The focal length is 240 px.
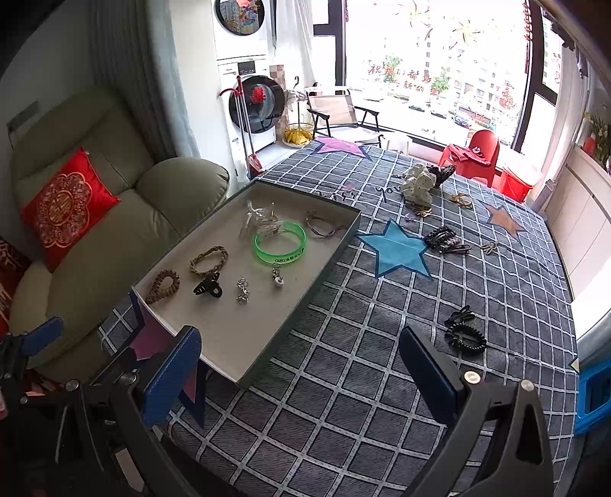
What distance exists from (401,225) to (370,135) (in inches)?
58.67

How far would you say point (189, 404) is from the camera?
0.198 meters

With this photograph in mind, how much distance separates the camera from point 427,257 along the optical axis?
32.2cm

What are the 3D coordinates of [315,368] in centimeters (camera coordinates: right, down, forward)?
(1.7, 11.2, 22.9)

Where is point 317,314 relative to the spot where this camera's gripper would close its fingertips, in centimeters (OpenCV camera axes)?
(2.0, 2.5, 14.2)

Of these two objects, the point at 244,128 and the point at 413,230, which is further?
the point at 244,128

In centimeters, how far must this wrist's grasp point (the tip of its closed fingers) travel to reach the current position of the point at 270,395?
13.2

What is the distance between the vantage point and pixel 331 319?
268 mm

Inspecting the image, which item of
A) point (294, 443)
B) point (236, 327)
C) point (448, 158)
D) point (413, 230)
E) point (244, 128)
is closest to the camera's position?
point (294, 443)

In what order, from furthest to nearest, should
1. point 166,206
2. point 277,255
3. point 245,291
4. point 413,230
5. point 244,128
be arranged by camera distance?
point 244,128
point 166,206
point 413,230
point 277,255
point 245,291

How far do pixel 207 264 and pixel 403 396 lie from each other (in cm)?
30.5

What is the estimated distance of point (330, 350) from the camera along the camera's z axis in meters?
0.242

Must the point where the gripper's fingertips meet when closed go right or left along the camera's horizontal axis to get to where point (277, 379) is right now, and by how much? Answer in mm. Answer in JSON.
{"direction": "left", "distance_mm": 24}

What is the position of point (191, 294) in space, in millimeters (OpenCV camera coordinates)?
(-145, 45, 292)

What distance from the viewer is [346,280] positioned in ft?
0.991

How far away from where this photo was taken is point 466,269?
30.3cm

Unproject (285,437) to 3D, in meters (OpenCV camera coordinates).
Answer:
(-0.013, 0.169, 0.180)

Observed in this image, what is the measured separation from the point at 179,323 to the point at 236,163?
4.398 ft

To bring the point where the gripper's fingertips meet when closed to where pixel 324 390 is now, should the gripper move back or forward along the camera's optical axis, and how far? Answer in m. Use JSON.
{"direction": "forward", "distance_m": 0.082}

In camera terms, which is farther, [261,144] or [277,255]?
[261,144]

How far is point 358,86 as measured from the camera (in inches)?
67.31

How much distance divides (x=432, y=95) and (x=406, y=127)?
1.462ft

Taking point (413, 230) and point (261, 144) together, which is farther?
point (261, 144)

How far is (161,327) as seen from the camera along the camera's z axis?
263mm

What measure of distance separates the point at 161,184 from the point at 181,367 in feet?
2.459

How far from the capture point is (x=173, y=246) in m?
0.319

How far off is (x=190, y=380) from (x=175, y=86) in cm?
101.9
